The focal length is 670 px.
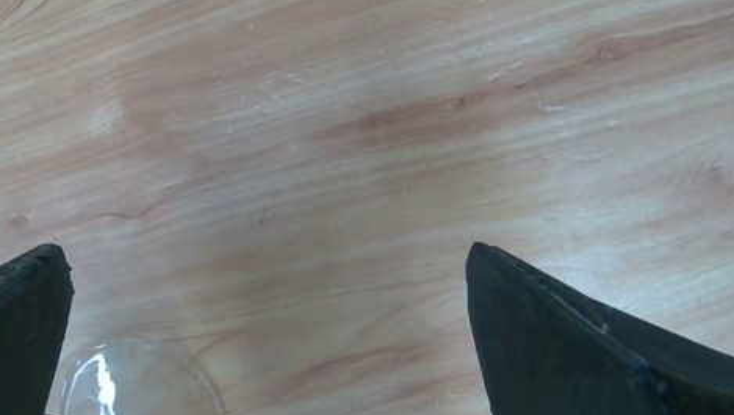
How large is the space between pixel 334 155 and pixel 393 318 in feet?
0.231

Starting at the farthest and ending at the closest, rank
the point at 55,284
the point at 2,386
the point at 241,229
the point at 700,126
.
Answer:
1. the point at 241,229
2. the point at 700,126
3. the point at 55,284
4. the point at 2,386

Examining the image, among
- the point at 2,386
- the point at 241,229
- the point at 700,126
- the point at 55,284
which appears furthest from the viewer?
the point at 241,229

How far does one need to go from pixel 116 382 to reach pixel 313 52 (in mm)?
173

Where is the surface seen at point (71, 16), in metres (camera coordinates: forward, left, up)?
(0.287, 0.135, 0.087)

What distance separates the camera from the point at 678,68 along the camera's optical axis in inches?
10.21

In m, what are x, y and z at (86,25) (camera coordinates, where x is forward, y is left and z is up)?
(0.287, 0.127, 0.082)

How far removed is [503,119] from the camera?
268 millimetres

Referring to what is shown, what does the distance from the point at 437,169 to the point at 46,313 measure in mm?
176

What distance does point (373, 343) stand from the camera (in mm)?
281

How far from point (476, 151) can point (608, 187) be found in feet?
0.161

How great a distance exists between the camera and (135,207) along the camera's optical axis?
29.0 cm

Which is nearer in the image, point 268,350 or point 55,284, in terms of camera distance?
point 55,284

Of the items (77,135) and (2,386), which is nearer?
(2,386)

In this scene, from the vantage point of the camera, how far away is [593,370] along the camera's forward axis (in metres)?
0.096

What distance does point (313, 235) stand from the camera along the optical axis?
281 mm

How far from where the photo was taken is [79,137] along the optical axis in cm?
29.1

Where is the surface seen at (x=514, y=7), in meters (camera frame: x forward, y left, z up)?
(0.264, -0.055, 0.077)

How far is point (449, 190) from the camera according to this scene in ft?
0.894

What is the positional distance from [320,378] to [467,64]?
0.462 feet

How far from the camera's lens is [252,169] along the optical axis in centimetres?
28.2

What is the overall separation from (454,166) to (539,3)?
6.9cm

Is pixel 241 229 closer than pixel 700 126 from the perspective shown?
No
